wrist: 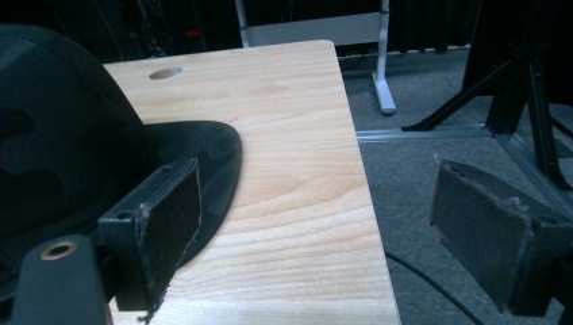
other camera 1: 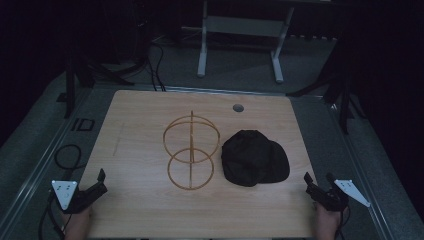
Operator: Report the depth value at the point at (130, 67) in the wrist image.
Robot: 489 mm
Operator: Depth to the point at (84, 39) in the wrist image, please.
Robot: 1428 mm
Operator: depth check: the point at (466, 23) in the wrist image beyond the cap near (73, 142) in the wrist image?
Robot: Yep
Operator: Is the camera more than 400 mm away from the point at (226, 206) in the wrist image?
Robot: Nope
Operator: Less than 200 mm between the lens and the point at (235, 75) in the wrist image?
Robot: Nope
